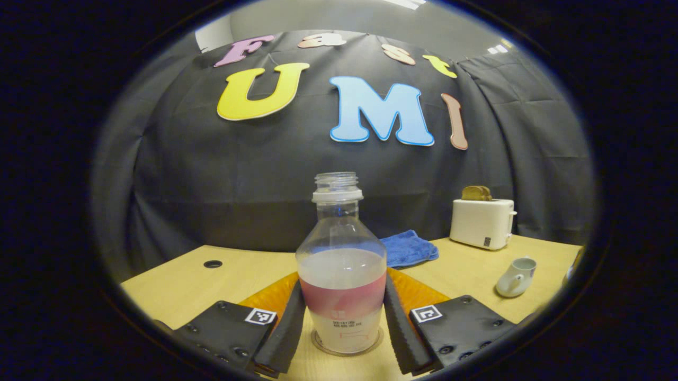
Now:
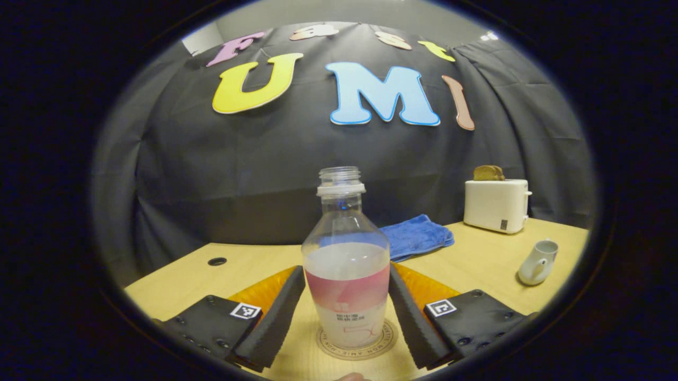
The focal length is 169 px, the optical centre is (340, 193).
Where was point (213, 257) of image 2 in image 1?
[208, 260]
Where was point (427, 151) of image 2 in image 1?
[419, 169]
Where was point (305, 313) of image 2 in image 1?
hidden
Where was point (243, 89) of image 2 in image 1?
[249, 96]
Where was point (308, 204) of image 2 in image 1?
[301, 215]
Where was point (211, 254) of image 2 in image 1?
[206, 257]
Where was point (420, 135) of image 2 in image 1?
[414, 155]
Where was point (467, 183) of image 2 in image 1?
[455, 202]
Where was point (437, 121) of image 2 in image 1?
[431, 142]
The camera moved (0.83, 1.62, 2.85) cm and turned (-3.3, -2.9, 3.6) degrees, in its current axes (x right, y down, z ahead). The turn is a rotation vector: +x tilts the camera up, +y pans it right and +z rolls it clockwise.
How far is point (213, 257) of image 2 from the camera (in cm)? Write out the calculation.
Match in image 1: (208, 260)
Lens distortion: too large to triangulate
Estimated depth: about 34.6 cm
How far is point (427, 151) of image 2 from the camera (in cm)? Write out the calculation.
Match in image 1: (419, 169)
Lens distortion: too large to triangulate
Estimated depth: about 47.2 cm
